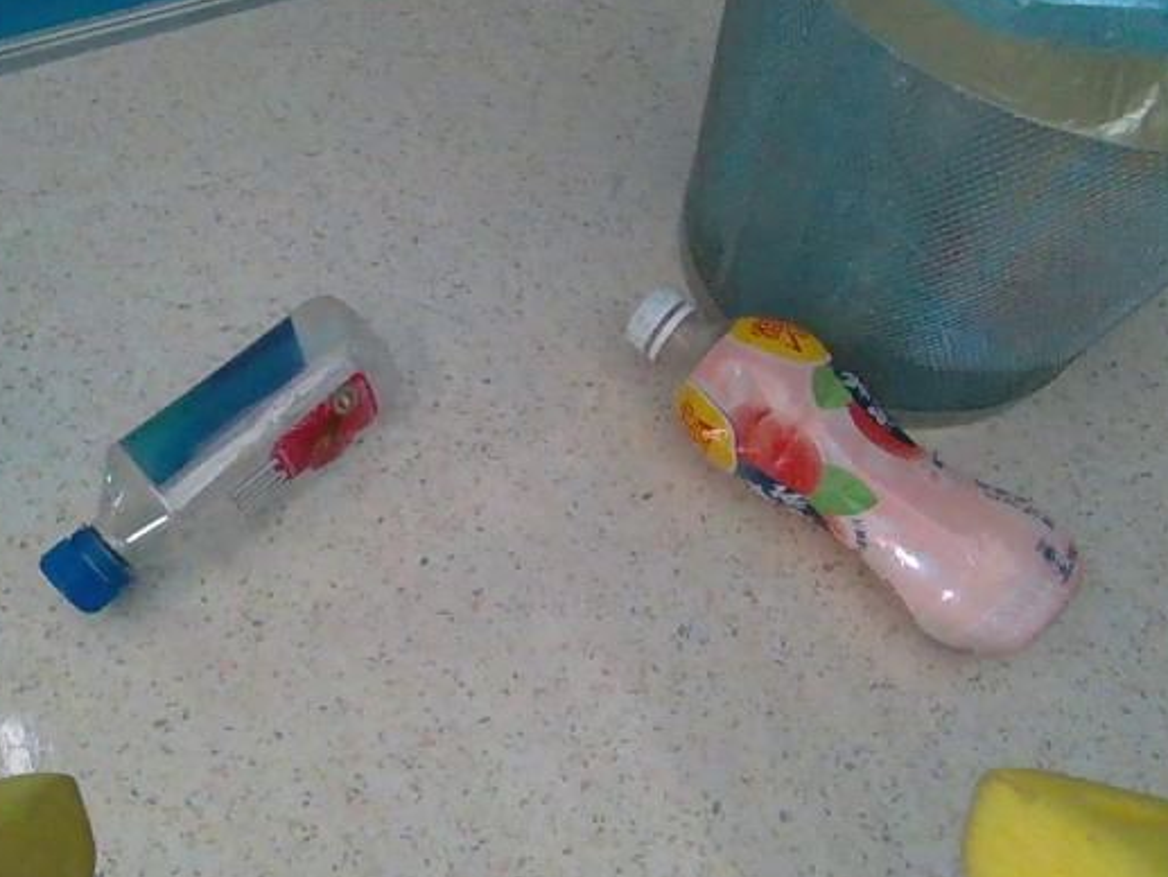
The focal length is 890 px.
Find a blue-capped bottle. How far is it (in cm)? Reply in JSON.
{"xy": [285, 405], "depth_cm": 35.7}
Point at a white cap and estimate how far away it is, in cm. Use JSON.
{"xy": [667, 308], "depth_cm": 38.8}
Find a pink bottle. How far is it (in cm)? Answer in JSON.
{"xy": [977, 563], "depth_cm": 33.7}
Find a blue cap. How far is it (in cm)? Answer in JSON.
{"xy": [84, 568], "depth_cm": 33.8}
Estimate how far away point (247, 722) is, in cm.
35.2
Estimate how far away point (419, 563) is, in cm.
38.5
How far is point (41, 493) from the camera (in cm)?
39.2
